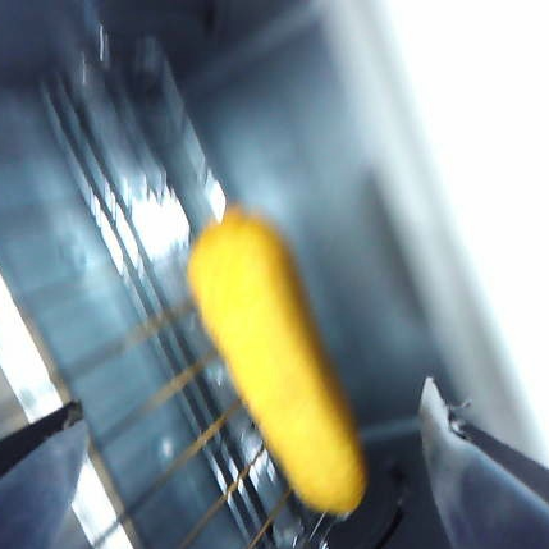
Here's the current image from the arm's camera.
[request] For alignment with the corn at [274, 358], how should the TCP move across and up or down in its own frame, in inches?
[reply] Right: 0.2 inches, down: 0.9 inches
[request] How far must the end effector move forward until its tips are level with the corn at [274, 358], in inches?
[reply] Approximately 3.0 inches
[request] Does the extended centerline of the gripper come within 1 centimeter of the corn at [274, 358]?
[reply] No
